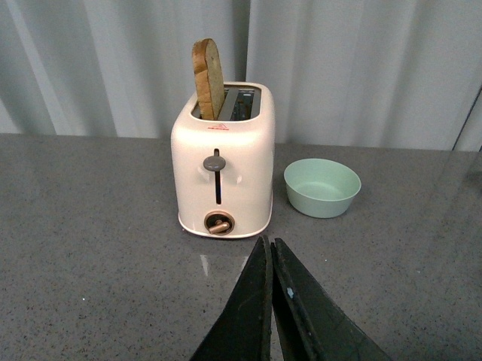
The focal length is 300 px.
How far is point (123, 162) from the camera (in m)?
0.612
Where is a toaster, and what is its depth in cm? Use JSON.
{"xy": [223, 157], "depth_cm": 33.6}
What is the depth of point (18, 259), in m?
0.392
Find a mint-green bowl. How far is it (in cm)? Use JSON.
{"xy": [321, 186], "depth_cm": 53.4}
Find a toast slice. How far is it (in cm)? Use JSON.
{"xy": [208, 73], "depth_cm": 37.2}
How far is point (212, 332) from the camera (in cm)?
6.1
